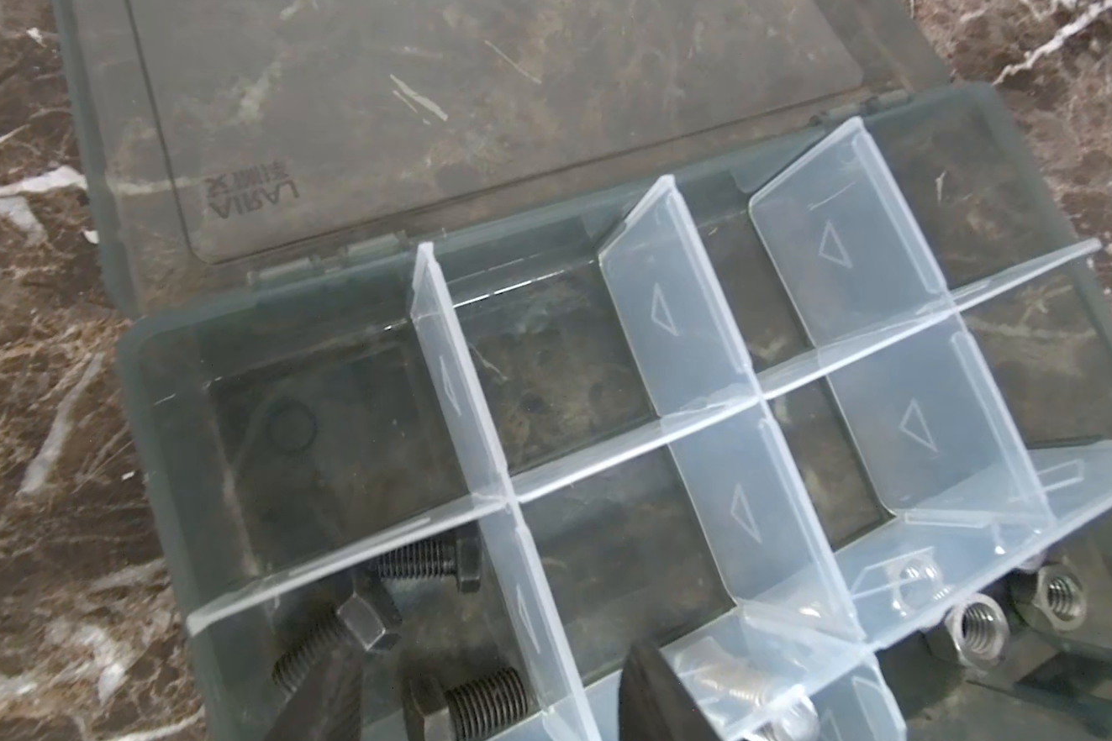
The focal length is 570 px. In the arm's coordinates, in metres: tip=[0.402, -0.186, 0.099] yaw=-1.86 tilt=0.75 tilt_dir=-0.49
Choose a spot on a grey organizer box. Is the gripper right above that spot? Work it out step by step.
Grey organizer box: at (773, 622)
Going straight down, the gripper lands at: (433, 607)
Offset right in the image ~ 0.100 m
Offset up in the image ~ -0.005 m
Image right, in the arm's axes = (cos(yaw), sin(yaw)) = (cos(-1.86), sin(-1.86)) = (-0.285, -0.958)
Image up, in the arm's axes = (-sin(yaw), cos(yaw)) = (0.958, -0.285)
Move = offset right * image right + offset up * image up = 0.100 * (-0.285, -0.958) + (-0.005) * (0.958, -0.285) = (-0.033, -0.094) m
Target = tip + move = (0.402, -0.186) + (-0.033, -0.094) = (0.369, -0.280) m
Length of the move = sqrt((-0.033)**2 + (-0.094)**2) = 0.100 m
Lined up (within 0.02 m)? 0.100 >= 0.02, so no
